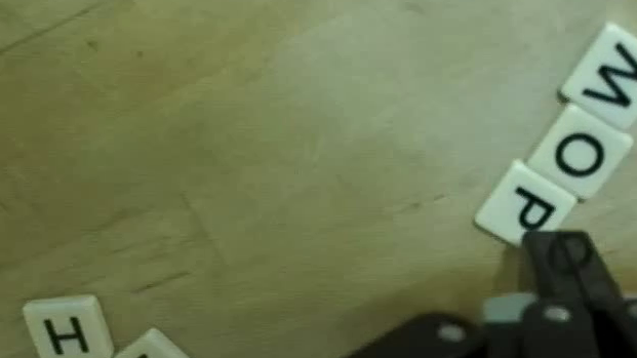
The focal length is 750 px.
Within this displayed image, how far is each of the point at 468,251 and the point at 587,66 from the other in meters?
0.054

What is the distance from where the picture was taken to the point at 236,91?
0.179 m

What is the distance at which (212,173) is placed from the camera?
7.39 inches

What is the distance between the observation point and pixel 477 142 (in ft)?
0.578

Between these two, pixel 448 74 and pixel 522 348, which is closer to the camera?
pixel 522 348

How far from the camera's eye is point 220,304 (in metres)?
0.202

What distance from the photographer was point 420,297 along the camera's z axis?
0.194 meters

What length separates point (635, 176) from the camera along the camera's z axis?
0.572 feet

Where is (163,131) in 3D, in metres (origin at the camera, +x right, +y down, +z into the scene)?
(-0.036, -0.011, 0.185)

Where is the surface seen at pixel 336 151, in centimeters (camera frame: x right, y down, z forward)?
(0.5, -0.7, 18.1)

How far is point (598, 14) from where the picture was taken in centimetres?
16.1

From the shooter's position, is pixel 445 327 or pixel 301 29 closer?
pixel 445 327

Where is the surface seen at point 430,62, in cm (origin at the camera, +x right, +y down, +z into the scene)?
(2.6, -2.7, 17.0)

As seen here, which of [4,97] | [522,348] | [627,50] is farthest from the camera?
[4,97]

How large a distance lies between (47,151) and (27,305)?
0.044 m

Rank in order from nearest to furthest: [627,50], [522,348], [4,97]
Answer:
[522,348], [627,50], [4,97]

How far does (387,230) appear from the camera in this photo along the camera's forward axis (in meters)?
0.188

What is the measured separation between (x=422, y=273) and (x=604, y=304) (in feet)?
0.220

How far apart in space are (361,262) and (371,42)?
2.22 inches

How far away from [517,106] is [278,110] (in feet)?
0.183

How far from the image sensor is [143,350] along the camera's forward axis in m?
0.206

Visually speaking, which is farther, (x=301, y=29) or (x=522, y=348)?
(x=301, y=29)

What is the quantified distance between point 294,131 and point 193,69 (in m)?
0.027
